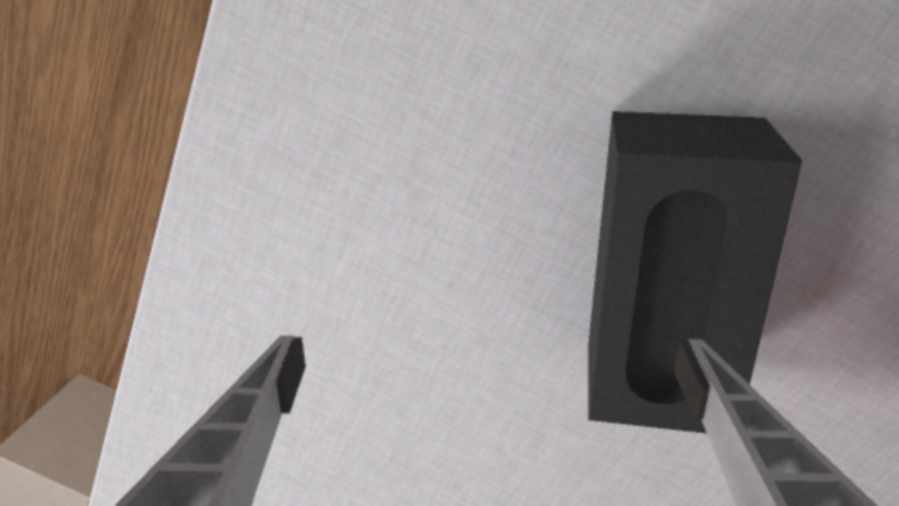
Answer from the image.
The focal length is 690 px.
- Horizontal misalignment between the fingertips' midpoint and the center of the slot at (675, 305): 49 mm
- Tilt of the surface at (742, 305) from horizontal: 0°
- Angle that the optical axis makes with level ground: 62°
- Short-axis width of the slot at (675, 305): 23 mm
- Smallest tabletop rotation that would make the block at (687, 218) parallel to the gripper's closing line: 90°
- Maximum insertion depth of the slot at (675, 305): 8 mm
